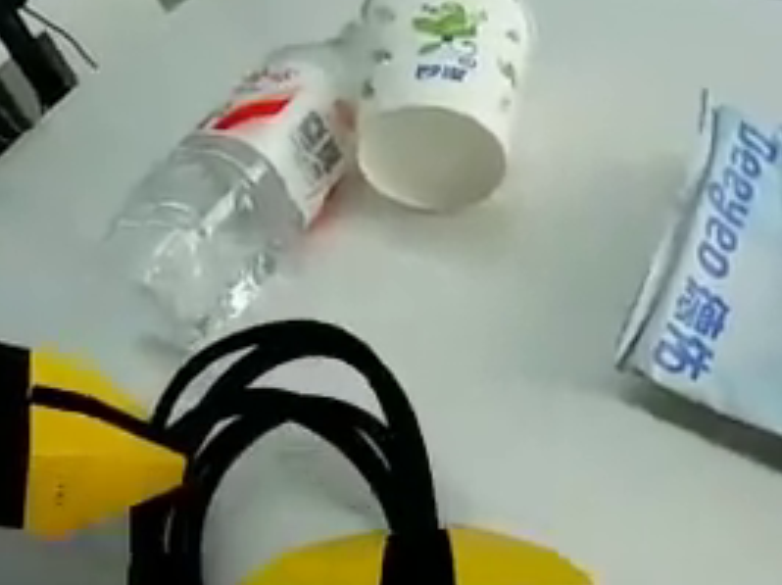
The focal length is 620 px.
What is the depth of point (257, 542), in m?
0.162
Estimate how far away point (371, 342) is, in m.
0.201
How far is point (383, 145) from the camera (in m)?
0.211
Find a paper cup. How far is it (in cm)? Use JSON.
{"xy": [445, 33], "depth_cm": 21.1}
